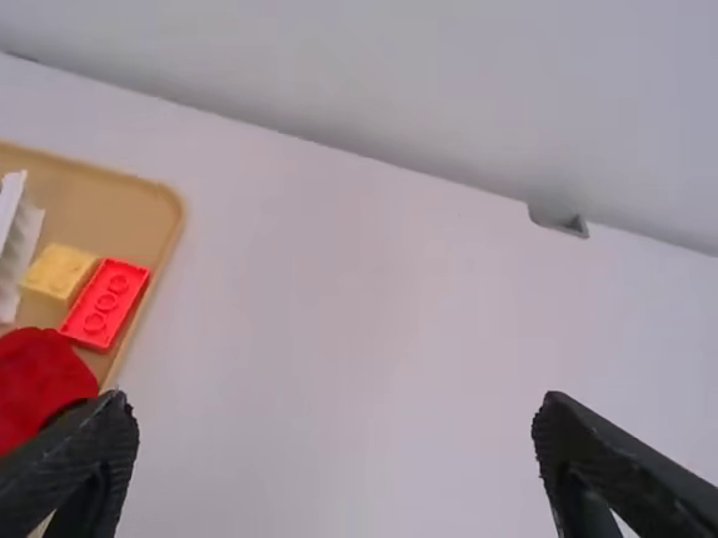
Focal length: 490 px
Q1. To extend this photo's scene beyond the red block at (106,304), continuing away from the gripper, should I add canvas on the right or left edge?
A1. Left.

Q2. If the gripper swept sideways toward the red block at (106,304), which of its sides, right or left, would the gripper reach last, as seen from the camera?
A2. Left.

